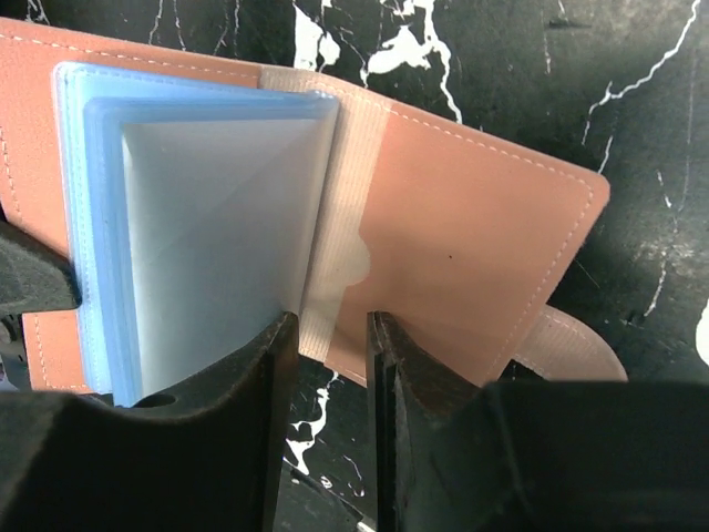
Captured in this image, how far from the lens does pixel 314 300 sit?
0.157 metres

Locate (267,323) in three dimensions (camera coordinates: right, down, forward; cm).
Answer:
(-2.9, 1.8, 14.5)

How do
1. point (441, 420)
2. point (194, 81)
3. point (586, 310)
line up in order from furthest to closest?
point (586, 310) > point (194, 81) > point (441, 420)

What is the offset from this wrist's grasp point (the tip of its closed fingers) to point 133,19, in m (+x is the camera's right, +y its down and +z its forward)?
(-0.078, -0.114, 0.018)

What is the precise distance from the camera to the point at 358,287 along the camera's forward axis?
146 millimetres

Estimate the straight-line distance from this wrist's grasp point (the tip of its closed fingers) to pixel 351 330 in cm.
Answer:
1.0

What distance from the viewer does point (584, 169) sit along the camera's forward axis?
105mm

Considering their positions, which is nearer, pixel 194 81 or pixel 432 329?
pixel 194 81

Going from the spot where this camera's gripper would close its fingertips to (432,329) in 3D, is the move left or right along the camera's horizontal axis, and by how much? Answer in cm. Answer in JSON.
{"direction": "right", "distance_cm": 3.3}

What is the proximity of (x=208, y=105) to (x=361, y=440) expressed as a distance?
14.5 centimetres

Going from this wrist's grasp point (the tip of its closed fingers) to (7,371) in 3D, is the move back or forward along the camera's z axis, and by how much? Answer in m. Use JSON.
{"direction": "forward", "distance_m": 0.224}

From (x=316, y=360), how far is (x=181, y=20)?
139 millimetres

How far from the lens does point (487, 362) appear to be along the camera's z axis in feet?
0.452

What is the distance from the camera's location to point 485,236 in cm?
12.1

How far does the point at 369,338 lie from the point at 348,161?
0.054 meters

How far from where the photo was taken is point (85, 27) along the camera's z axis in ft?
0.595

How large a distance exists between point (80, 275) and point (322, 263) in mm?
70

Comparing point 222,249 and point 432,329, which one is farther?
point 432,329

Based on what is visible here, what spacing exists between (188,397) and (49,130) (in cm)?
7.5

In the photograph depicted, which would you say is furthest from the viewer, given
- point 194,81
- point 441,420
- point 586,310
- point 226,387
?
point 586,310

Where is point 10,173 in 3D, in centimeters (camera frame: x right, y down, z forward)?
(-8.4, -2.4, 10.5)

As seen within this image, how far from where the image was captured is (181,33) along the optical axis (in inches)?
6.23

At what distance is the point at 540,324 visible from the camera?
12.8 centimetres

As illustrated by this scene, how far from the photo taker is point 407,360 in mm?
96

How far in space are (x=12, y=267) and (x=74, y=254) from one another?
1.4 cm

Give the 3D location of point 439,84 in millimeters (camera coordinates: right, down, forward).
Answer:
(23, -52, 121)

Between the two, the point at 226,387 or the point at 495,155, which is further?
the point at 495,155
